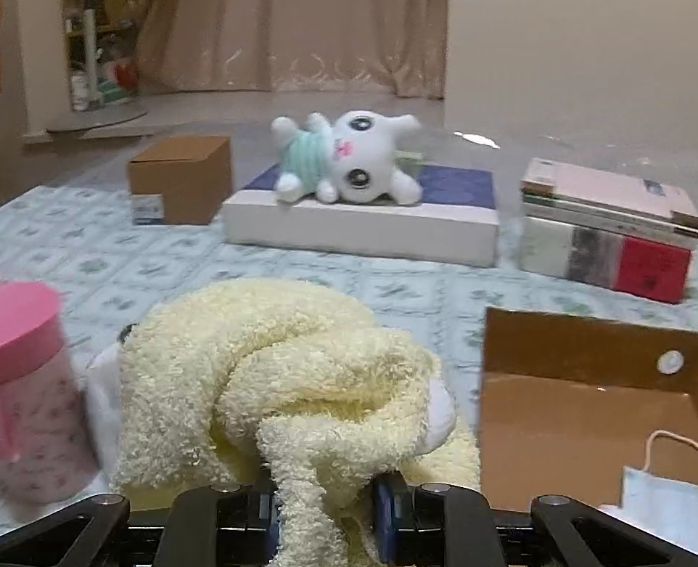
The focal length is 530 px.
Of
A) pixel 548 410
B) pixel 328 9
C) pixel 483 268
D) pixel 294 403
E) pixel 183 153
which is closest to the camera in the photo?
pixel 294 403

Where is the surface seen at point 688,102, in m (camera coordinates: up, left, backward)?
(0.536, -0.966, -1.272)

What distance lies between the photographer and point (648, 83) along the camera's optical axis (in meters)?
1.28

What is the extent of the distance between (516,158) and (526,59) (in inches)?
14.93

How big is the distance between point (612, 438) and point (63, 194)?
0.96 m

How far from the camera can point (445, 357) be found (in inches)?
19.29

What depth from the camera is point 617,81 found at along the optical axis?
1.30m

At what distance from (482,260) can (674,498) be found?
38.7 centimetres

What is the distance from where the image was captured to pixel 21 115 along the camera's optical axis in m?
1.67

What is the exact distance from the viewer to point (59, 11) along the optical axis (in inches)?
67.02

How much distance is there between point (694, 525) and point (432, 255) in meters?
0.45

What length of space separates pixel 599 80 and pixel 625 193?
0.87m

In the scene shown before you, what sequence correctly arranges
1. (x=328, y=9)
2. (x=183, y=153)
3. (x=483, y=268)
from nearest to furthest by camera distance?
(x=483, y=268), (x=183, y=153), (x=328, y=9)

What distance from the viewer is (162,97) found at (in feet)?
7.23

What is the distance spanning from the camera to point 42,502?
317 mm

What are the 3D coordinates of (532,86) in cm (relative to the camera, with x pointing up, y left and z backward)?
(54.7, -50.0, -136.3)

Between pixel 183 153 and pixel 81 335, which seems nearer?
pixel 81 335

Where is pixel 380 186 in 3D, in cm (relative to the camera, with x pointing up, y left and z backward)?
(12.1, -4.0, -67.4)

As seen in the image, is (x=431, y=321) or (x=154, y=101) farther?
(x=154, y=101)

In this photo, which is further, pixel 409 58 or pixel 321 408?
pixel 409 58

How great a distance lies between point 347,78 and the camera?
2183 millimetres

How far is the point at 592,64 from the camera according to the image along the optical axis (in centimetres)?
129.9

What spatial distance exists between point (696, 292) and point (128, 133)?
64.38 inches
